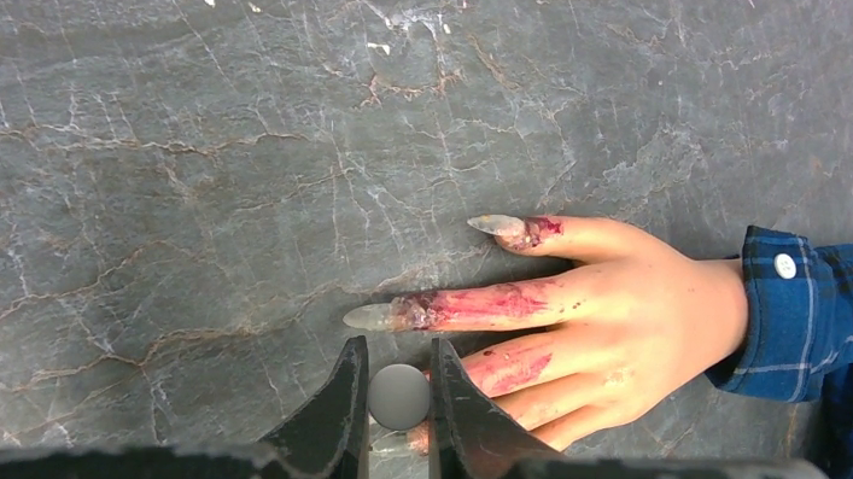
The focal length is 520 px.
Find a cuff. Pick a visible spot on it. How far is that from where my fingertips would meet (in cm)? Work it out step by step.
Where the fingertips would meet: pixel (404, 352), depth ≈ 14.9 cm
Cuff: pixel (766, 371), depth ≈ 24.5 cm
Forward = object depth - fingertip depth = 24.5 - 14.9 = 9.6 cm
Right of the fingertips ≈ 17.0 cm
Down from the fingertips ≈ 2.1 cm
Total distance = √(forward² + right² + down²) = √(9.6² + 17.0² + 2.1²) = 19.6 cm
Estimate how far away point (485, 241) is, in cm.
21.0
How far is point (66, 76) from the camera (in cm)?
13.4
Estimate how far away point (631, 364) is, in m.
0.202
